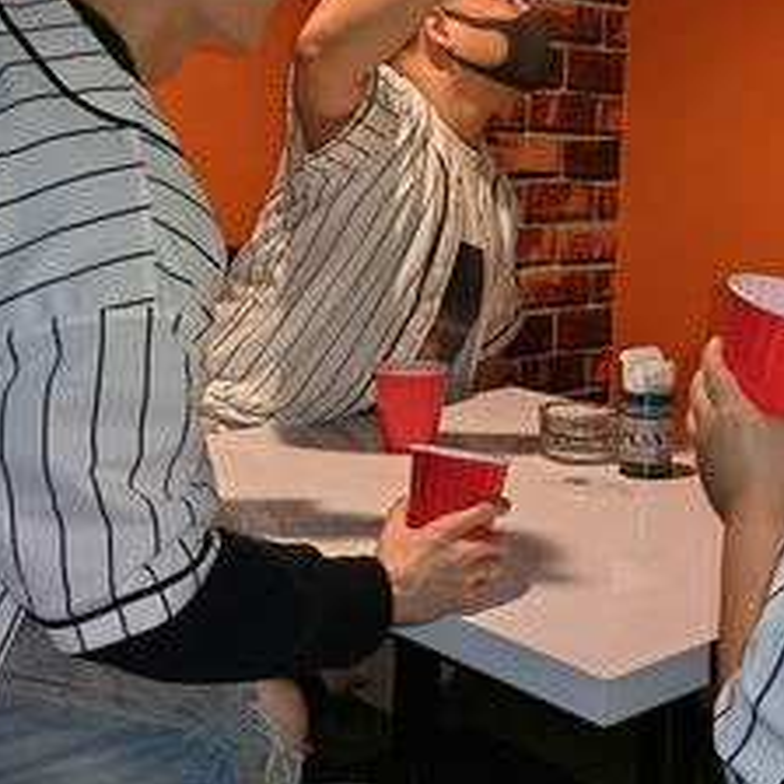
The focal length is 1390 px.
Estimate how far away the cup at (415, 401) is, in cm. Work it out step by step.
Edge pixels: (408, 360), (408, 453)
Actual span ~ 13.0 cm
Span in the image = 453 - 360 = 93 px
Distance from the camera = focal length * actual span / span in the image = 1390 * 13.0 / 93 = 194.3 cm
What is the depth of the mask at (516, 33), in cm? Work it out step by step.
Edge pixels: (446, 54), (552, 54)
Actual span ~ 14.0 cm
Span in the image = 552 - 446 = 106 px
Distance from the camera = focal length * actual span / span in the image = 1390 * 14.0 / 106 = 183.6 cm
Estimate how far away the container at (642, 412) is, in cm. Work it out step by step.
Edge pixels: (647, 346), (646, 479)
Actual span ~ 18.1 cm
Span in the image = sqrt((647 - 646)**2 + (479 - 346)**2) = 133 px
Distance from the camera = focal length * actual span / span in the image = 1390 * 18.1 / 133 = 189.2 cm
